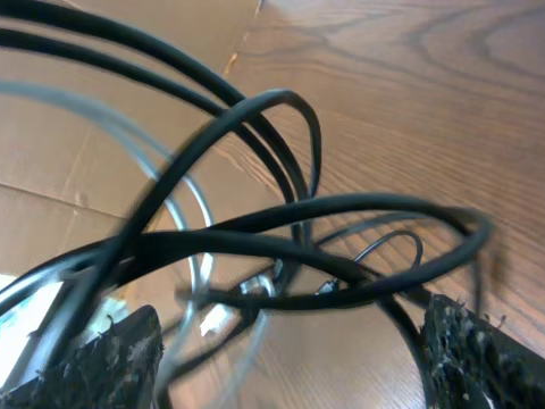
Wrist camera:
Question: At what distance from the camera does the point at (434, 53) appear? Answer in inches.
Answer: About 15.4 inches.

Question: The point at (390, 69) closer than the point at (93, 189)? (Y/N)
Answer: Y.

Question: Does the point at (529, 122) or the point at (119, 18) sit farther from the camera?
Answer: The point at (119, 18).

